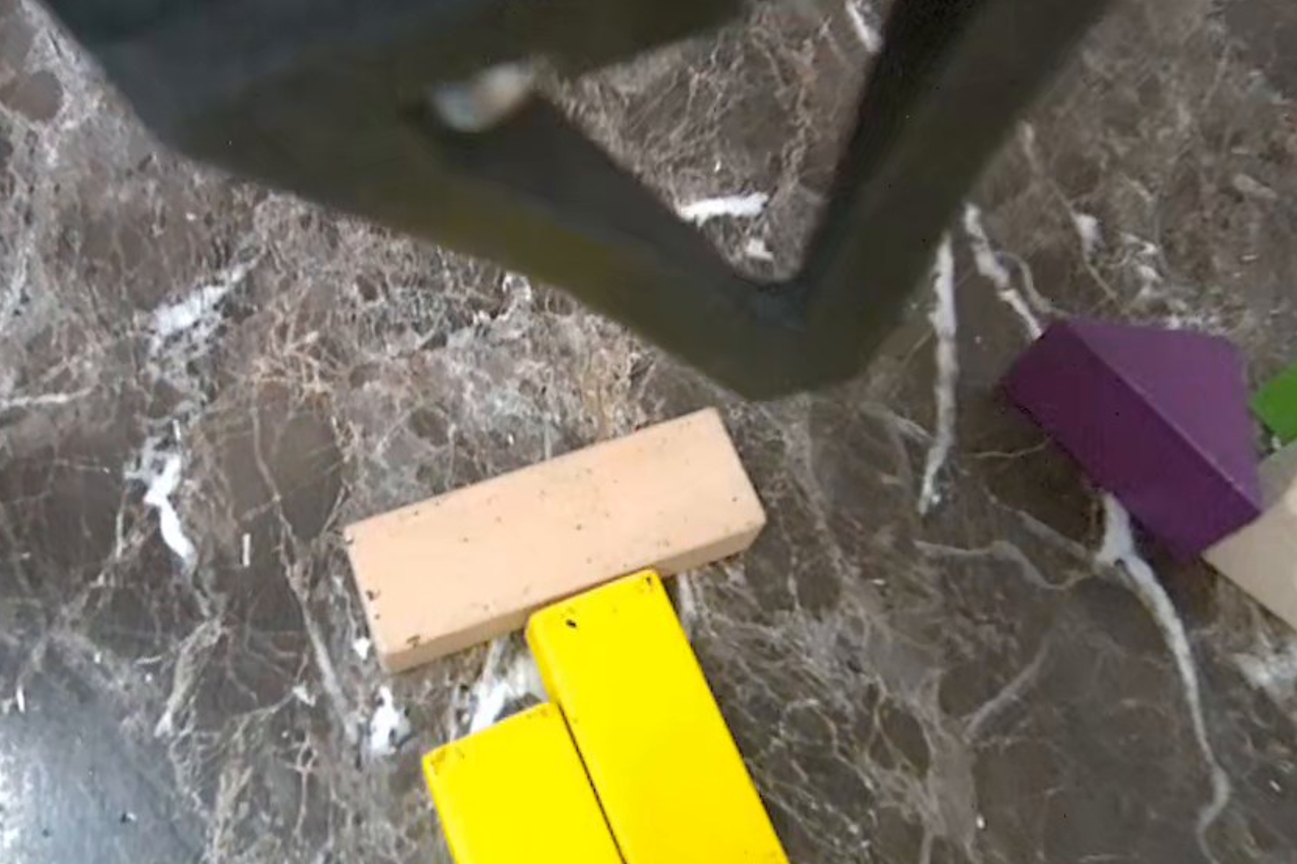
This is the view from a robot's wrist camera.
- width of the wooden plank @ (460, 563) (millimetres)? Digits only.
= 28
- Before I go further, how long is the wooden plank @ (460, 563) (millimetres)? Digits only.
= 88
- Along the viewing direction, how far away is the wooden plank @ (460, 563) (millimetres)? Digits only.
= 222
